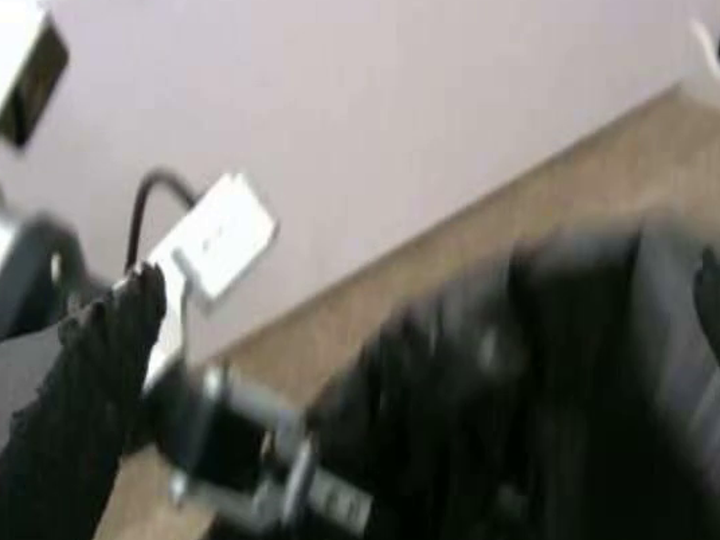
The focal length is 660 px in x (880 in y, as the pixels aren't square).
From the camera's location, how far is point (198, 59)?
0.774 meters

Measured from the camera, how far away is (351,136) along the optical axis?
0.914 meters

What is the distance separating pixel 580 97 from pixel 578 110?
0.71 inches

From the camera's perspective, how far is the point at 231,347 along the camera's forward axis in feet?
2.990

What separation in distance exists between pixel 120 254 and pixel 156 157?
0.321ft

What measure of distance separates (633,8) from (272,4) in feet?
2.256

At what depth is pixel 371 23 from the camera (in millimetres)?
881

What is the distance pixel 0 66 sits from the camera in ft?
0.863

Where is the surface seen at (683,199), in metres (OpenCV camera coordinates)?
(0.519, -0.085, 1.031)

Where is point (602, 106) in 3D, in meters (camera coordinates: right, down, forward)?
(0.438, -0.222, 1.169)

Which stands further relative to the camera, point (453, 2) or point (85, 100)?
point (453, 2)

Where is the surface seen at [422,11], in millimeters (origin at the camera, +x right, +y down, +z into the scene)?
(87, -272, 917)

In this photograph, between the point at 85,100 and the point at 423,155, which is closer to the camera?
the point at 85,100

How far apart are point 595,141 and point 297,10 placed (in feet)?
2.067

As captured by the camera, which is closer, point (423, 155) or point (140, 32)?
point (140, 32)

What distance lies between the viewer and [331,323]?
95.1 centimetres

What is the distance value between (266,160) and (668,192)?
2.150 feet

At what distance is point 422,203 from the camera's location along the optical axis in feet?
3.327

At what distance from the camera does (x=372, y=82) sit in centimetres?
90.8

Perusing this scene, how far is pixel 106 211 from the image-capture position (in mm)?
772

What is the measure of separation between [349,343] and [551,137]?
47.4cm
